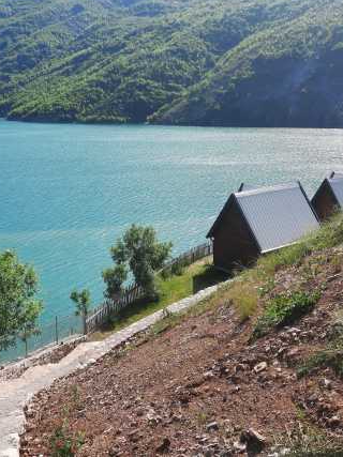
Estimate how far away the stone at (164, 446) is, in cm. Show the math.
Edges: (168, 438), (158, 453)
Physical span ≈ 27.2 cm
Span in the image = √((168 - 158)² + (453 - 438)²) = 18 px
Focal length ≈ 520 px
Depth = focal length · physical span / span in the image = 520 · 27.2 / 18 = 785.8 cm
